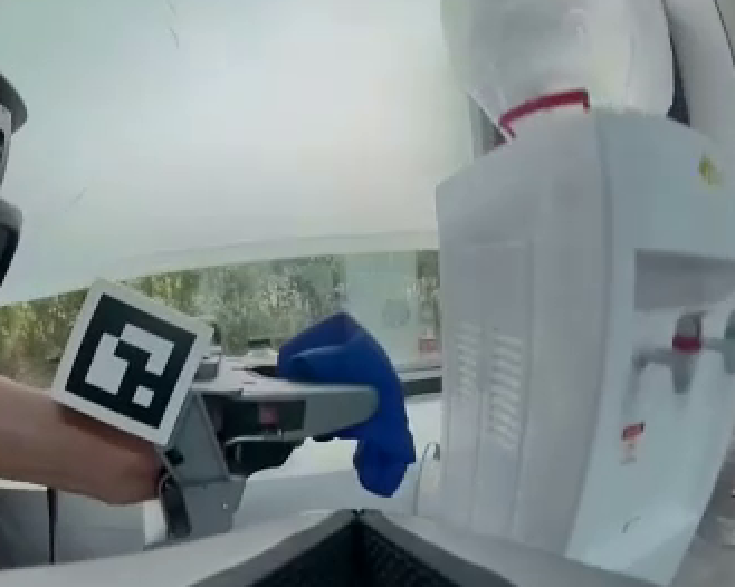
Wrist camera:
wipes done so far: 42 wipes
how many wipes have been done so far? 42 wipes have been done so far.
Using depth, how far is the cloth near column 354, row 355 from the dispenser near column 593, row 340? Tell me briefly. About 171 mm.
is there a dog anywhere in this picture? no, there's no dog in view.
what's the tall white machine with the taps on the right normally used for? it's normally used for dispensing drinking water.
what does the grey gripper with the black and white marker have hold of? it's holding a blue cloth.
